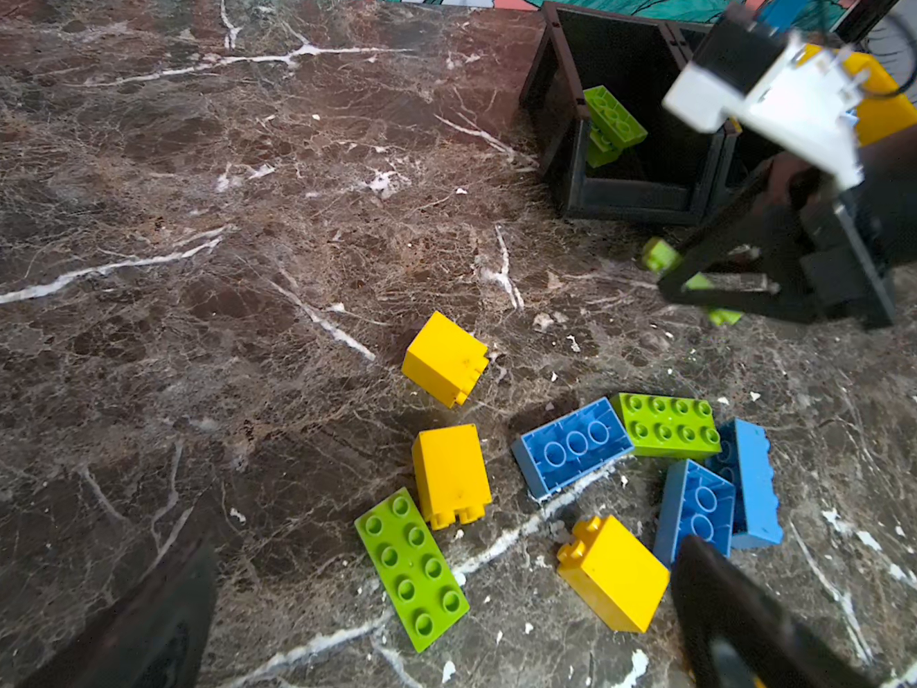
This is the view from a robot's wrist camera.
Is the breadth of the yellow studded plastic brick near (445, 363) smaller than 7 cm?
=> Yes.
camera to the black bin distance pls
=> Around 40.2 cm.
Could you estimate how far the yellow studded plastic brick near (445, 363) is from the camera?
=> Around 27.2 cm.
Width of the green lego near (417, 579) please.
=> Around 3.2 cm.
